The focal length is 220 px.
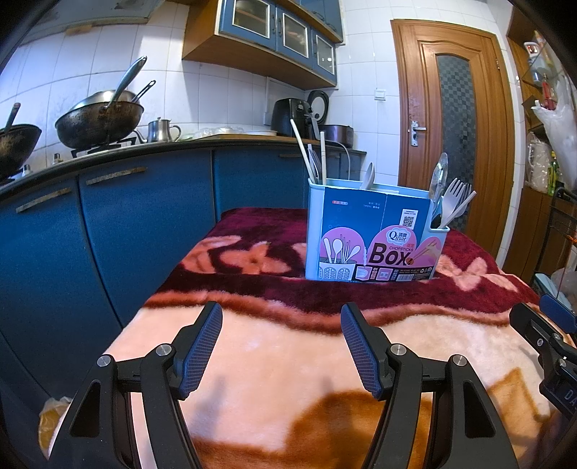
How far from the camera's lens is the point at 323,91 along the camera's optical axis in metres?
1.44

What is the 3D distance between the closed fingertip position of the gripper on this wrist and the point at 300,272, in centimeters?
17.2

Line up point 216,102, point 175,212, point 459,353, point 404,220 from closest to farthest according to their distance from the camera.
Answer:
point 459,353, point 404,220, point 175,212, point 216,102

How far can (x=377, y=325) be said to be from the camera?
18.3cm

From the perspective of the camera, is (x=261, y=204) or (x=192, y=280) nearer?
(x=192, y=280)

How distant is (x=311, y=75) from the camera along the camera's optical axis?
116.0cm

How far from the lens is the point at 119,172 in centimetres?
37.7

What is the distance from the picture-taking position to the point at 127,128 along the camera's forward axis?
1.605 ft

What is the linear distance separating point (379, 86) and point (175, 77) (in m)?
1.32

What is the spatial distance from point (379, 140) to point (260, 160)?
1081 mm

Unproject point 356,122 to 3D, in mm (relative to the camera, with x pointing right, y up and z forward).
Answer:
(538, 917, 1389)

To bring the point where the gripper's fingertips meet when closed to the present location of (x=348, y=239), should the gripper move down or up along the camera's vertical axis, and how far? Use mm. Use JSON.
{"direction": "up", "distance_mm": 43}

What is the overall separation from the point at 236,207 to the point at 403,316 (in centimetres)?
61.5

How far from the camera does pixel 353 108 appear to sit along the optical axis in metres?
1.36

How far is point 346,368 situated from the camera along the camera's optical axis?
146 millimetres

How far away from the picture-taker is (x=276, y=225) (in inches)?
17.42

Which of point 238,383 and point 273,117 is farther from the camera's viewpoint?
point 273,117

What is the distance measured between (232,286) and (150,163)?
40.5 cm

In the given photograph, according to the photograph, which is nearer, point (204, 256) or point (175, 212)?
point (204, 256)

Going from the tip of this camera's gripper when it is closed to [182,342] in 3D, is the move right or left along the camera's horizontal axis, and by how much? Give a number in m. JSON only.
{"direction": "left", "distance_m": 0.041}

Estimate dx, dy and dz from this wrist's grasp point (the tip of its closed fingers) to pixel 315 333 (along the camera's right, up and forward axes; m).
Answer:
(0.028, -0.040, 0.051)

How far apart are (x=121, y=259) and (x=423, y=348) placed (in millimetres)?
594

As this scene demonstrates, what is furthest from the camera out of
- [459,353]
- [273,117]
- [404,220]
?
[273,117]

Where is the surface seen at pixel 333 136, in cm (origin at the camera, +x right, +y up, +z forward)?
(32.5, 72.5, 131.1)

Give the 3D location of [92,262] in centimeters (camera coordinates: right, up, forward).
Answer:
(-44.5, -3.6, 37.5)

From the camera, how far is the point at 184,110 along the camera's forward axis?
0.88 meters

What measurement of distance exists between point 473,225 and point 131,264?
1.80 metres
